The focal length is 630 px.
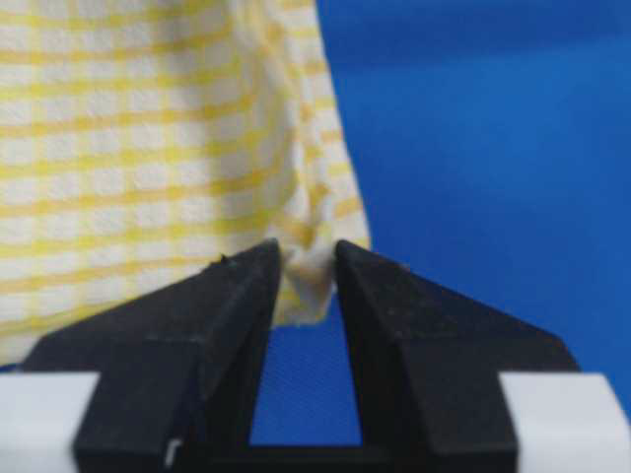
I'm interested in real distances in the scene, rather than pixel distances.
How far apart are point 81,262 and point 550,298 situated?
14.9 centimetres

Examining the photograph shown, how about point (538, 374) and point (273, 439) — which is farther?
point (273, 439)

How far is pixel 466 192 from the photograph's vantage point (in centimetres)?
21.0

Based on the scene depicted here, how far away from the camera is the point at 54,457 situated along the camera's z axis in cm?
6.6

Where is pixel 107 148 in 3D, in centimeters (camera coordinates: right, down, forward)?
(-6.3, -2.7, 20.0)

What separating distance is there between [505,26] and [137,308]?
0.18 m

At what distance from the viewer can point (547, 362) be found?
0.08 meters

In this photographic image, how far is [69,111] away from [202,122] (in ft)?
0.14

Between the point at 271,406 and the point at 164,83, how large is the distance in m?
0.11

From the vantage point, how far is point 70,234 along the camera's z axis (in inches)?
7.56

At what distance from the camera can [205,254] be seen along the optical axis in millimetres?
194

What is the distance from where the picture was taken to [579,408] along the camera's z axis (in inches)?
2.78

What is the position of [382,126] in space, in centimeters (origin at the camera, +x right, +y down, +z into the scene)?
(2.6, -3.6, 21.3)

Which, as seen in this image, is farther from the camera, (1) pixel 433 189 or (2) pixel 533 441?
(1) pixel 433 189

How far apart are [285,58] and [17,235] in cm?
9.9

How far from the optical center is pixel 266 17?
20.3 cm

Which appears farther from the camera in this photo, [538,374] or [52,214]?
[52,214]

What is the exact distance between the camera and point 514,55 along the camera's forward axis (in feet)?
0.73

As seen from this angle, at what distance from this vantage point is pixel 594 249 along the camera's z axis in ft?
0.68

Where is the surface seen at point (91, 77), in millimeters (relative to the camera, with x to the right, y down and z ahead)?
(-70, -51, 206)
